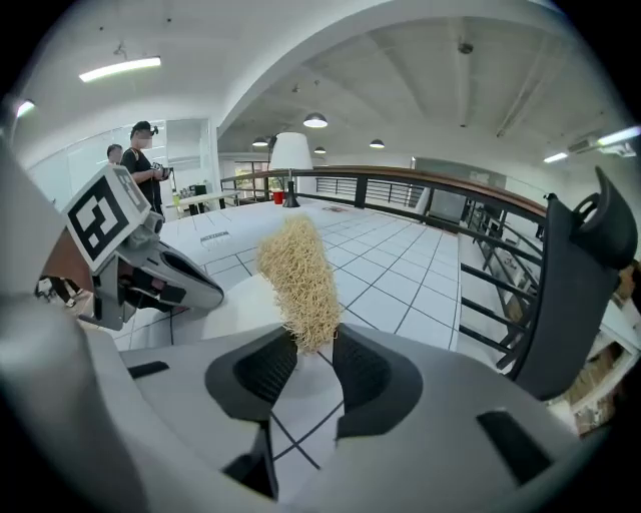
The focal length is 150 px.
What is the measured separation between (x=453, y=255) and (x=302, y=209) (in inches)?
24.80

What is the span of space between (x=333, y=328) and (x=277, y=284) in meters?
0.047

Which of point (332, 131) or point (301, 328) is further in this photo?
point (332, 131)

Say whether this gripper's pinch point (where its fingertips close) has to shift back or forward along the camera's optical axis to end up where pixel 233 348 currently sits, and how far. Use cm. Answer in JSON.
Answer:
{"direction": "back", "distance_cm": 4.7}

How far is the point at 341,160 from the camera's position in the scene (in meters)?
6.414

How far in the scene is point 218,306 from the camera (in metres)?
0.180

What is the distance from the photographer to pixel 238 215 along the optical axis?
622mm

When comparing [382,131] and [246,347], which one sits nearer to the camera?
[246,347]

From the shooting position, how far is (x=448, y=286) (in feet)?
0.747

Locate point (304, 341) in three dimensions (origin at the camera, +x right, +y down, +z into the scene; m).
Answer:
(-0.008, 0.057, 0.090)

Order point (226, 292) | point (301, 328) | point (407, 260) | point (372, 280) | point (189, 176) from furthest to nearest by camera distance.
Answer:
point (189, 176) > point (407, 260) > point (372, 280) > point (226, 292) > point (301, 328)

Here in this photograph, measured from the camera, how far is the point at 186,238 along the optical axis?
1.290 feet

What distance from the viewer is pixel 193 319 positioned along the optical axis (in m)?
0.156

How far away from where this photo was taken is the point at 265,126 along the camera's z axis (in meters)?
4.584

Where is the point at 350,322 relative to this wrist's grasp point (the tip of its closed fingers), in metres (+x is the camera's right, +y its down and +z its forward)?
(0.046, 0.031, 0.065)

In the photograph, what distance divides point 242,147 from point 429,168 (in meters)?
7.181

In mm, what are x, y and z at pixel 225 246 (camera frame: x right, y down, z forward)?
(-232, -14, 349)

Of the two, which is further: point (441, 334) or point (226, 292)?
point (226, 292)

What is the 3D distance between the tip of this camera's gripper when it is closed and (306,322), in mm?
19

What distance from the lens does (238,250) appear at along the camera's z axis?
331 millimetres

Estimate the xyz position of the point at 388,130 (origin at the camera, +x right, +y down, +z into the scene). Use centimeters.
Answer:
(269.8, -467.8, 457.5)

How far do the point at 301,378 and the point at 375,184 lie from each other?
6946mm

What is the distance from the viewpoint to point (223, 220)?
1.829 feet

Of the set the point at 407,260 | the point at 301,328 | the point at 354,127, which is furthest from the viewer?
the point at 354,127

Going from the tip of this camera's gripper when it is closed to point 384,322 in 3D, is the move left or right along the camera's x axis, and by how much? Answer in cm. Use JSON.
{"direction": "right", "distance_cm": 9.0}

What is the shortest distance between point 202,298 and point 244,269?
118 mm

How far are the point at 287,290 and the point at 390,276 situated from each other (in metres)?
0.226
